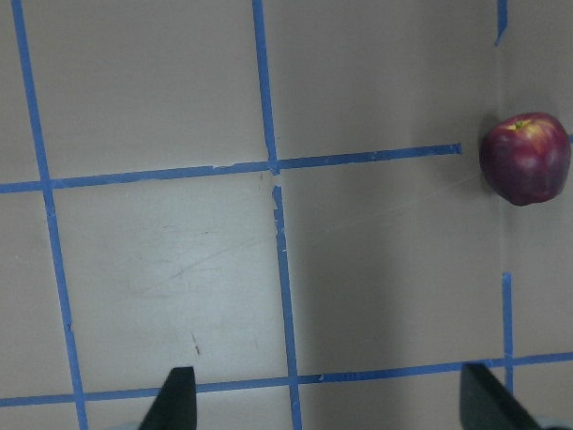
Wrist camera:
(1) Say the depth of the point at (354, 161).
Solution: About 45.2 cm from the camera.
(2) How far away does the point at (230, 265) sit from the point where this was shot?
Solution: Roughly 46.8 cm from the viewpoint.
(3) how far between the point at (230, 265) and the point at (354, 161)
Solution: Estimated: 17.2 cm.
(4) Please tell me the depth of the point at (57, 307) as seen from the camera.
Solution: Roughly 47.5 cm from the viewpoint.
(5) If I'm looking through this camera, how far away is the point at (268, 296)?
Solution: I'd estimate 47.2 cm.
